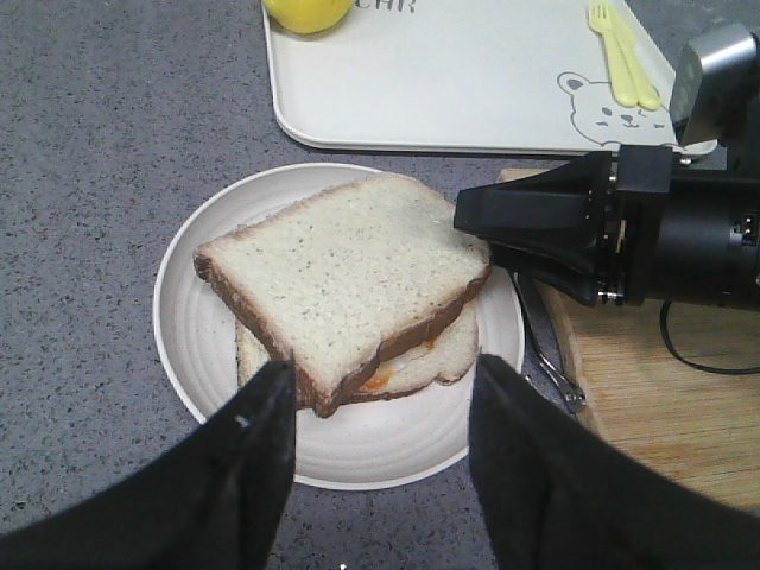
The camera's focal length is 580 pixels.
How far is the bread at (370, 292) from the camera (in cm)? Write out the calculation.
Real size: about 10.5 cm
Endpoints: (295, 204), (415, 344)
Apparent size = sqrt((415 - 295)^2 + (344 - 204)^2) = 184 px
Distance from the camera = focal length * real size / apparent size = 580 * 10.5 / 184 = 33.1 cm
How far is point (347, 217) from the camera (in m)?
0.335
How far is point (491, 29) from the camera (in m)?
0.557
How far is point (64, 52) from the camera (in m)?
0.411
